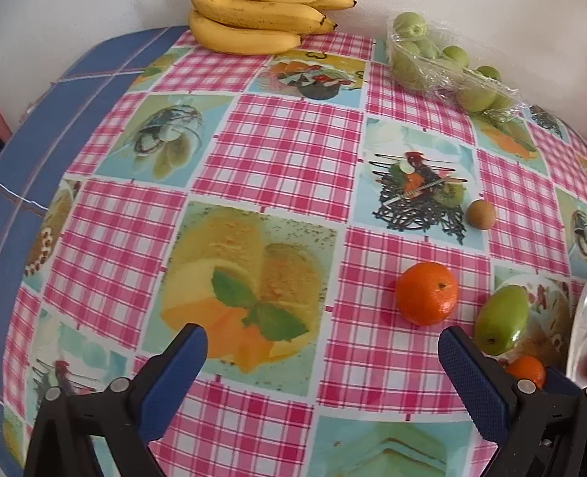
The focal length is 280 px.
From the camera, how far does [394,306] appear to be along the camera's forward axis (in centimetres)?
17.4

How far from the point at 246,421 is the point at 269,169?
0.183 meters

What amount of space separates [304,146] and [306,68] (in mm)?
133

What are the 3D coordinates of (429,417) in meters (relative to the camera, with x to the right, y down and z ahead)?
(0.087, 0.119, 0.140)

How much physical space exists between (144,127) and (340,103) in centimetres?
20.3

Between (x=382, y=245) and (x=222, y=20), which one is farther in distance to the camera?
(x=222, y=20)

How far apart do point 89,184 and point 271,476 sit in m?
0.284

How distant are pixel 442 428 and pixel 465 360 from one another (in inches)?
4.30

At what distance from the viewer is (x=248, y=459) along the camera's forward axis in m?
0.131

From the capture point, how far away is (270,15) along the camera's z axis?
249mm

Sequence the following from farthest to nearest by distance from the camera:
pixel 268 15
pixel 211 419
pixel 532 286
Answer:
pixel 268 15
pixel 532 286
pixel 211 419

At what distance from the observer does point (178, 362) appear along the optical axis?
85 millimetres

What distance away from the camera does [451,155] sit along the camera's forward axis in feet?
0.749

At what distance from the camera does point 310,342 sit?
164mm

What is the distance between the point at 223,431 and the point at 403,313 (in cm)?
13.6

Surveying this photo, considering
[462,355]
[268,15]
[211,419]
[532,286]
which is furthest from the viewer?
[268,15]

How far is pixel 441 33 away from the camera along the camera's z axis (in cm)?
26.3

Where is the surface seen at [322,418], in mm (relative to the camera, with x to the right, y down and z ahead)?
(15, 110, 143)

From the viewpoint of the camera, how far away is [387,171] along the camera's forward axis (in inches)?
8.62

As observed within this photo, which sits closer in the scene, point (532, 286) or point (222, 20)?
point (532, 286)

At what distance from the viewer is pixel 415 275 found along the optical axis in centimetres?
15.2

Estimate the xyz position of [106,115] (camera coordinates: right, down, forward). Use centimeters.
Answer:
(-23.0, -14.8, 25.7)

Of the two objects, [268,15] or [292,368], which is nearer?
[292,368]
